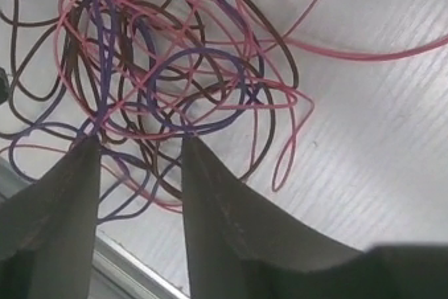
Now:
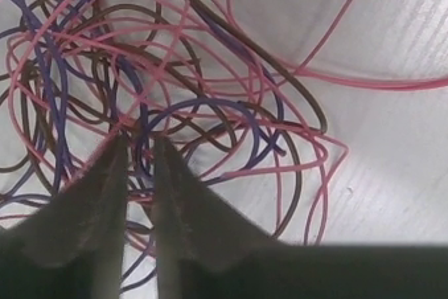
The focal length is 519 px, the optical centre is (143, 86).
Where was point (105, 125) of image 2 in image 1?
[119, 74]
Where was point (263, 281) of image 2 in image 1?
on the gripper
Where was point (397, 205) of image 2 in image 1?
[351, 158]
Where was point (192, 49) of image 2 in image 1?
[199, 15]
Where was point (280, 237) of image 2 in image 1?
[255, 181]
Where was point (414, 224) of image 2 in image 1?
[364, 174]
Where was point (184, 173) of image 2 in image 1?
on the gripper
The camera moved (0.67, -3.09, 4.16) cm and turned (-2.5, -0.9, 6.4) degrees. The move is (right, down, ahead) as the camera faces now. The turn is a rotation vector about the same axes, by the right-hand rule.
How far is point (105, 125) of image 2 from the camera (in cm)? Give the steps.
Match in image 1: (119, 74)
Lens distortion: small
Corrected for the turn = (119, 74) rotated by (2.5, 0.9, -6.4) degrees = (125, 54)
Parallax in y = 54 - 125 = -71 px
Pixels from centre = 54 - 86 = -32 px
Depth = (focal length · move down - pixels from centre · move ahead) / parallax = (519 · (-3.09) - (-32) · 4.16) / (-71) = (-1603.71 - (-133.12)) / (-71) = -1470.59 / (-71) = 20.7 cm
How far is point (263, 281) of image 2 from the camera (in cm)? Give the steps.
Match in image 1: it moves with the camera, so can't triangulate
Depth ≈ 3.2 cm
